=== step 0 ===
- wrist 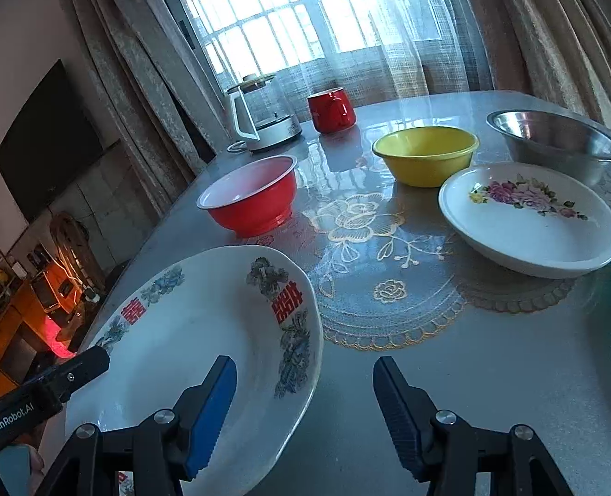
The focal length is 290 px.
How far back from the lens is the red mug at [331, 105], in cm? 51.2
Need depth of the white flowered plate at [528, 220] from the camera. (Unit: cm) 17.7
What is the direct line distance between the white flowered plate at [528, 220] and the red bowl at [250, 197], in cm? 23.9
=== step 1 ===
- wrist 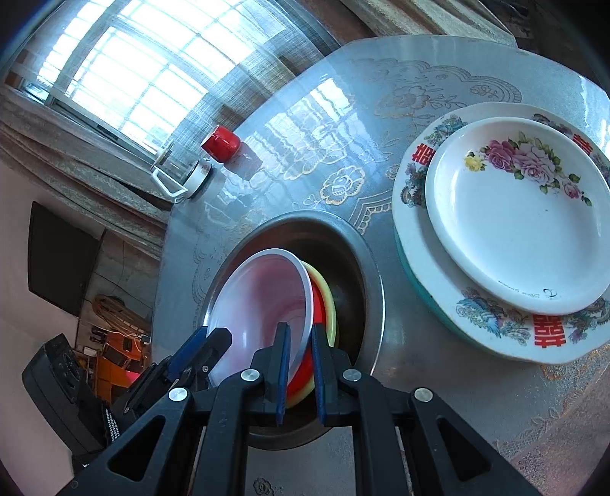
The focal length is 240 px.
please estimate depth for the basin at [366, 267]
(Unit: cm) 12.1
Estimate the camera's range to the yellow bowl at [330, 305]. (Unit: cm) 13.0
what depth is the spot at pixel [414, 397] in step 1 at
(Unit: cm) 6.2
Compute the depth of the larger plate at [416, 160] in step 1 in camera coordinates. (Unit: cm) 14.6
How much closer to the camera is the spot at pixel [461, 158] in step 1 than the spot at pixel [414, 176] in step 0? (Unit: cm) 12.7
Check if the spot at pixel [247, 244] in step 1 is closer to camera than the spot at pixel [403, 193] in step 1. No.
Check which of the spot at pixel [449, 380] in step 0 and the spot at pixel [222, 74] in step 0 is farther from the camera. spot at pixel [222, 74] in step 0
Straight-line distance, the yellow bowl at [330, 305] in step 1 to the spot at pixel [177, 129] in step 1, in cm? 114.7
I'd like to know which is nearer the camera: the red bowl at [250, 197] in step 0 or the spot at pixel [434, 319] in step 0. spot at pixel [434, 319] in step 0
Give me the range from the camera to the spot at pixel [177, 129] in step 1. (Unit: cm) 85.2
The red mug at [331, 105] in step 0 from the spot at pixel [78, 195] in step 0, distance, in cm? 149.8
